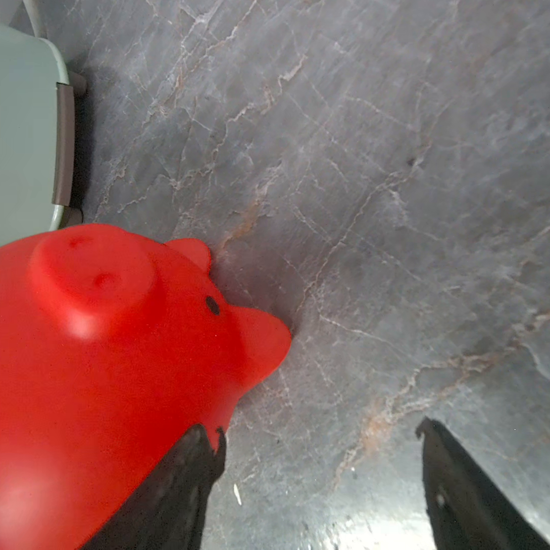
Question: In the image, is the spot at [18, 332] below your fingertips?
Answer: No.

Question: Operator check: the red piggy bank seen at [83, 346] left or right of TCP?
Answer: Left, judging by the image.

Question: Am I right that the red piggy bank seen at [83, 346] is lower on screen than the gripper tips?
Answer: No.

